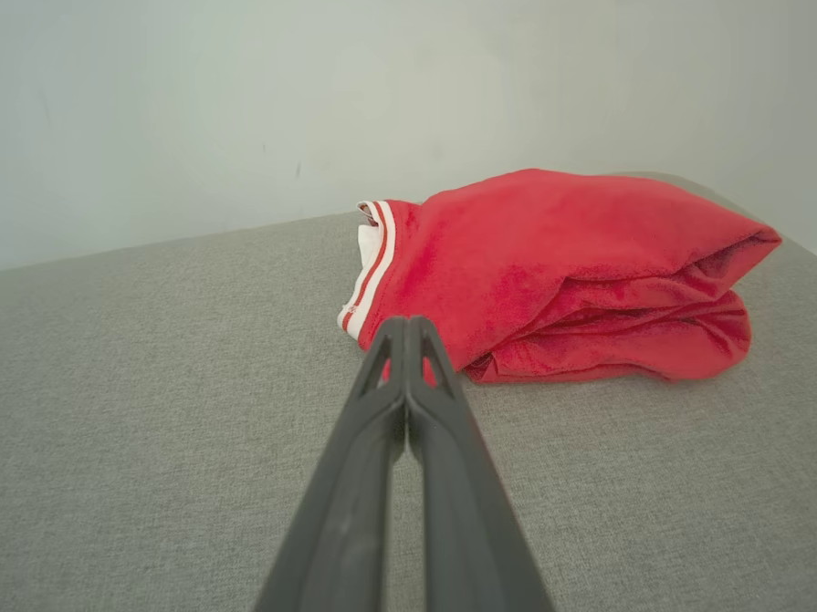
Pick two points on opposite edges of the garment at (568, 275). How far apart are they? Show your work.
Physical size ~ 19.6 cm
Opposite edges: (360, 275), (741, 275)
Size in the image = 741 - 360 = 381 px
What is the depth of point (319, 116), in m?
0.532
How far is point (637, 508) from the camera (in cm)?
18.6
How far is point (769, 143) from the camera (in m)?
0.622
